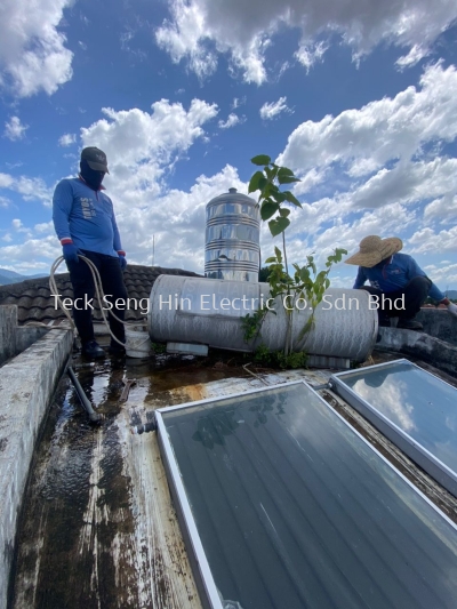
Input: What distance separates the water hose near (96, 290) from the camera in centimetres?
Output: Approximately 302 centimetres
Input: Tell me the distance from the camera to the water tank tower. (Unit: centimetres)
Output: Approximately 446 centimetres
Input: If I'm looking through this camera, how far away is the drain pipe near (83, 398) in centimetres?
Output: Approximately 207 centimetres
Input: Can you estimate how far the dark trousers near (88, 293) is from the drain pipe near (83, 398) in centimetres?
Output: Approximately 126 centimetres
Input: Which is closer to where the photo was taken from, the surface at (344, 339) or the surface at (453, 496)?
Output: The surface at (453, 496)
